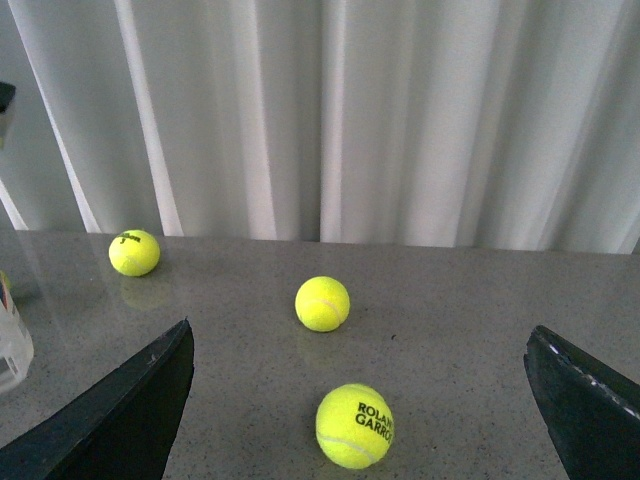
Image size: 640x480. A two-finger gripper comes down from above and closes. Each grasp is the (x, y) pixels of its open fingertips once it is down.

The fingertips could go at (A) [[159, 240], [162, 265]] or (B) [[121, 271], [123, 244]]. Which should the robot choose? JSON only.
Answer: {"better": "B", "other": "slips"}

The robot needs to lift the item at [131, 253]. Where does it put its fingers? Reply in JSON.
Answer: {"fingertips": [[105, 262], [163, 244]]}

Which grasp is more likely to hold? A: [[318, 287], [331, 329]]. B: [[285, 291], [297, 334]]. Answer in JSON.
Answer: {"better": "A", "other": "misses"}

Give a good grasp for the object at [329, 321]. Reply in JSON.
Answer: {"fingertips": [[287, 301], [356, 313]]}

